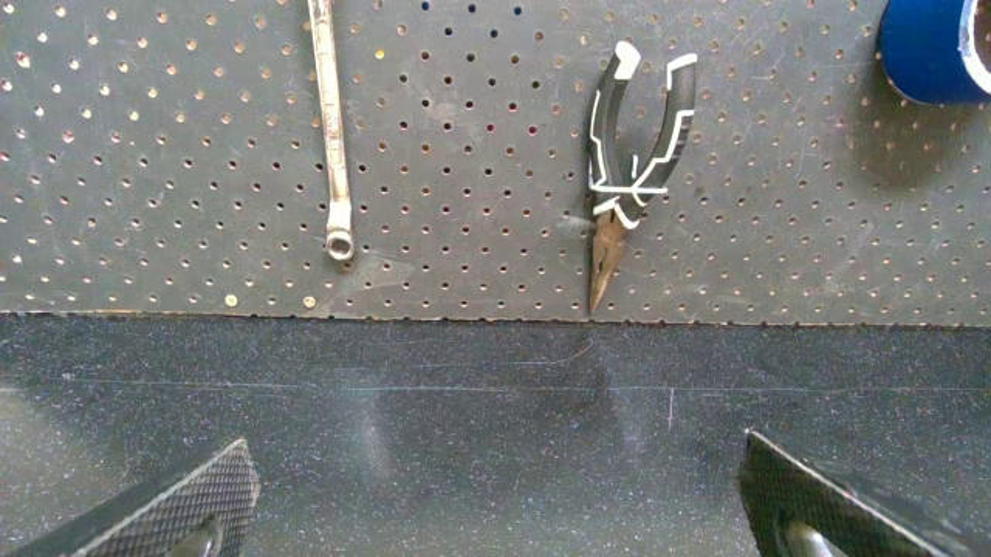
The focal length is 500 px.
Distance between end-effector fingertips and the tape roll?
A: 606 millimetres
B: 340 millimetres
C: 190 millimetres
B
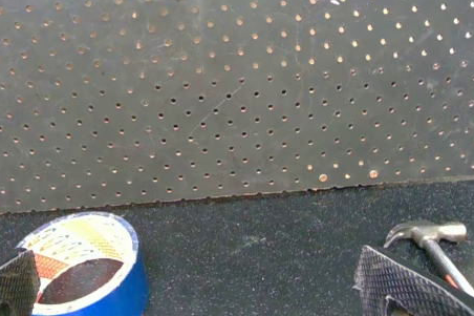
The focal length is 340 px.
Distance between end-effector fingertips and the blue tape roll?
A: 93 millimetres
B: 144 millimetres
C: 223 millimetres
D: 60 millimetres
B
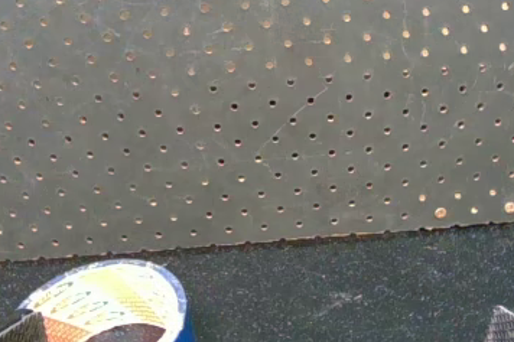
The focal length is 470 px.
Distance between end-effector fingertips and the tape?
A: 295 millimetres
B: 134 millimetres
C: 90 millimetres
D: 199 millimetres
D
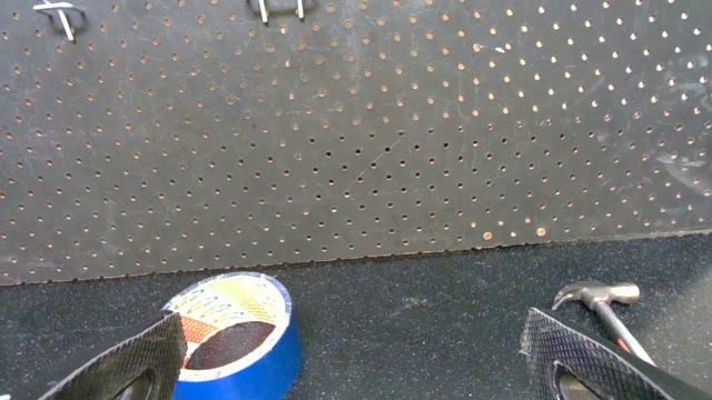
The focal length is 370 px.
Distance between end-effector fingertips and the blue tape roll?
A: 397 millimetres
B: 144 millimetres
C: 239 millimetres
B
